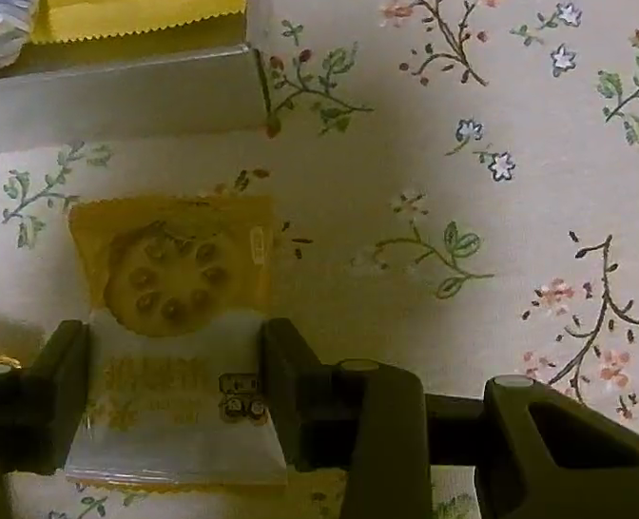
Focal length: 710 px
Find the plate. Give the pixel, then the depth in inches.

no plate in view

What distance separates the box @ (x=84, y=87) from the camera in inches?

about 7in

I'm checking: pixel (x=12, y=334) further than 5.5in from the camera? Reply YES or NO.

YES

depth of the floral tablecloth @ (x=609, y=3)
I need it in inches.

about 9in

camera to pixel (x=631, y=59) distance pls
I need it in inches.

about 9in

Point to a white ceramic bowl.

can't see any white ceramic bowl

